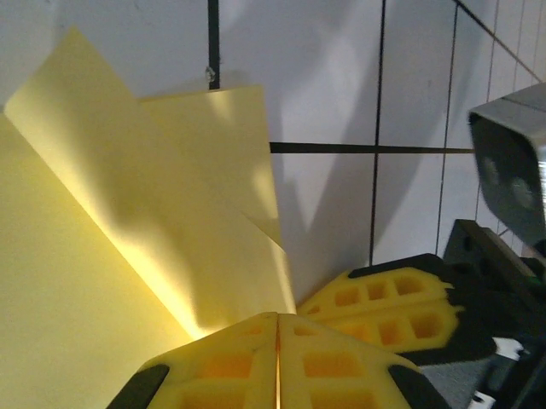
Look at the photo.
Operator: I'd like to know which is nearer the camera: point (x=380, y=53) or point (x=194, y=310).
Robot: point (x=194, y=310)
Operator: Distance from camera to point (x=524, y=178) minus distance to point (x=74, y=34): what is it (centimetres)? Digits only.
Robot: 2.7
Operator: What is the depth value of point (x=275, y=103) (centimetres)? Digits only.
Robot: 11.9
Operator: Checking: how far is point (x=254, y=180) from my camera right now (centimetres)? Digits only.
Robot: 11.7
